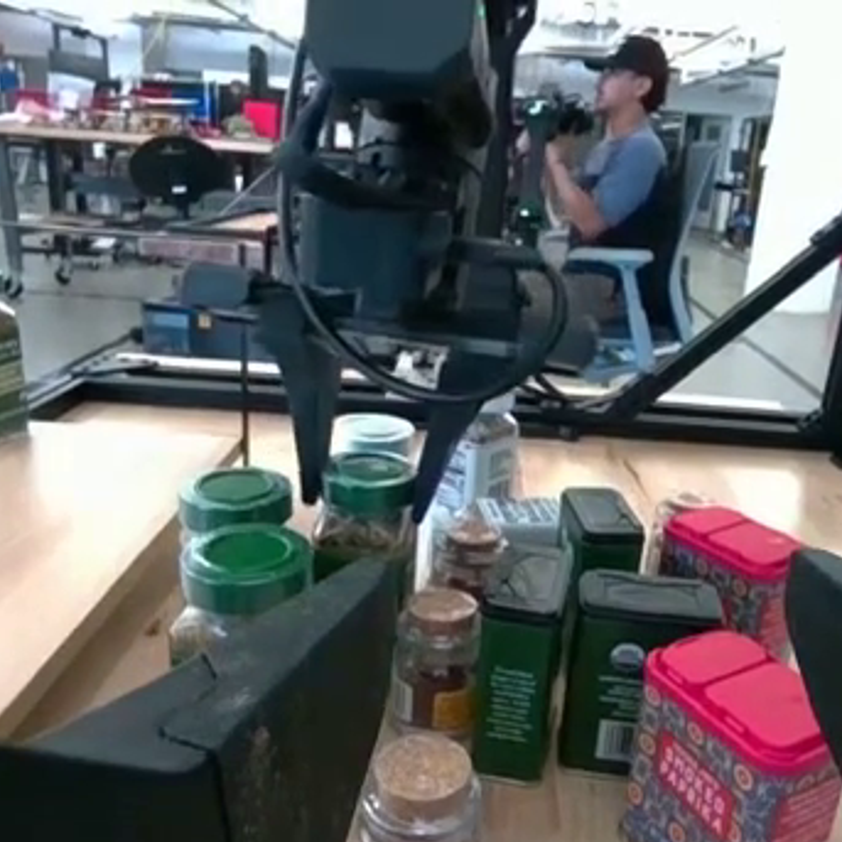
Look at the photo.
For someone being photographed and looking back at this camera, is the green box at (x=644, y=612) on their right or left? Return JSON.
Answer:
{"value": "left"}
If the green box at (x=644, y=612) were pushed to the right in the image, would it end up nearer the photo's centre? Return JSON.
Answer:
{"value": "no"}
